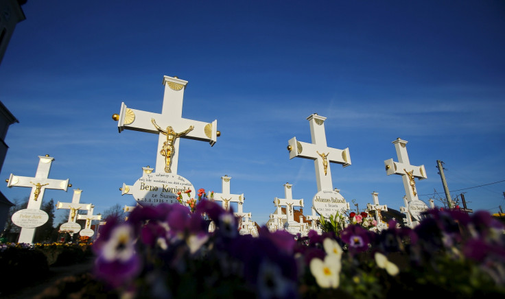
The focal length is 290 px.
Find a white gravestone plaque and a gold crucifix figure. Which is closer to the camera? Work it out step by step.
White gravestone plaque: pixel (160, 188), depth ≈ 234.0 cm
Gold crucifix figure: pixel (169, 142), depth ≈ 262.3 cm
Compare the depths: 234.0 < 262.3
Answer: white gravestone plaque
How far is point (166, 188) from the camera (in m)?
2.37
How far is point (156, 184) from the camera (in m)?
2.34
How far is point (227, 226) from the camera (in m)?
0.94
